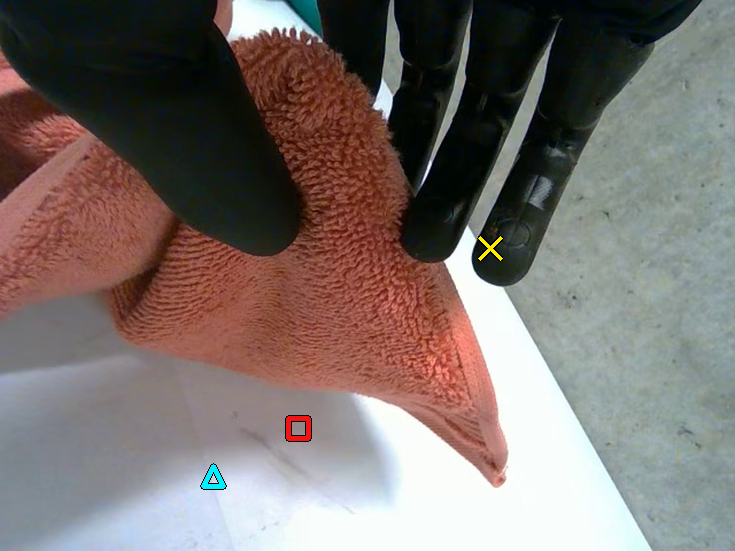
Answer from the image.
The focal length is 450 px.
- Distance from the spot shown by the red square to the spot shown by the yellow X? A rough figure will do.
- 164 mm
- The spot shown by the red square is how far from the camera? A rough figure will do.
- 238 mm
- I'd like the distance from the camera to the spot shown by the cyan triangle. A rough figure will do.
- 190 mm
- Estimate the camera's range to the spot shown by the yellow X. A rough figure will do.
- 117 mm
